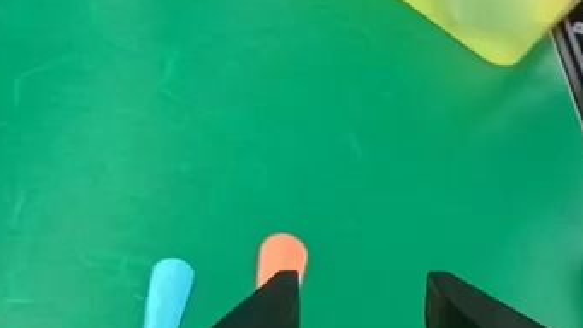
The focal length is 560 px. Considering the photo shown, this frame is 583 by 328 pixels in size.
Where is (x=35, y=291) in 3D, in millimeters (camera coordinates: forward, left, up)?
(220, 101, -51)

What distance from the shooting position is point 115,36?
0.316 meters

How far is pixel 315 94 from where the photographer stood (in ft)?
1.064

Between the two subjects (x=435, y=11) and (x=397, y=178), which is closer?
(x=397, y=178)

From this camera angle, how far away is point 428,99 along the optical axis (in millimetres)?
346

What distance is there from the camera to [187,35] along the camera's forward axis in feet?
1.085

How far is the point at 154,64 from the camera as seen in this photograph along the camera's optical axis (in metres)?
0.310

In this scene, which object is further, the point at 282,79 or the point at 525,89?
the point at 525,89

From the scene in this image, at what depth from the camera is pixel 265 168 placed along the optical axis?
0.931ft

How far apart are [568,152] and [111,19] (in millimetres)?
290

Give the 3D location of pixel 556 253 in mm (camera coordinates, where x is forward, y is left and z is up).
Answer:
(294, -145, -49)

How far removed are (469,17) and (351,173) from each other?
0.158 meters

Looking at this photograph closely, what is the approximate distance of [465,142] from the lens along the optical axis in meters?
0.330

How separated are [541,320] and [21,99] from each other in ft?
0.911

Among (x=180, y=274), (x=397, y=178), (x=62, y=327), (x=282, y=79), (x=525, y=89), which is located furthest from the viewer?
(x=525, y=89)

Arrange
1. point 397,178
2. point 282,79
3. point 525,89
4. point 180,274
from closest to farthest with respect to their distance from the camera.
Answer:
1. point 180,274
2. point 397,178
3. point 282,79
4. point 525,89

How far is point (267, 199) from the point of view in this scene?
0.272 metres

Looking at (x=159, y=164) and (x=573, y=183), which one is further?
(x=573, y=183)

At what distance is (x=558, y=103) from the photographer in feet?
1.233

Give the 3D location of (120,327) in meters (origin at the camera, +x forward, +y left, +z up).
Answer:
(0.218, 0.068, -0.065)

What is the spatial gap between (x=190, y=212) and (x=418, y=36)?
0.214 metres

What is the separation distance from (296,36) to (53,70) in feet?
0.470

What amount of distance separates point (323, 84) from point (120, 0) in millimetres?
129
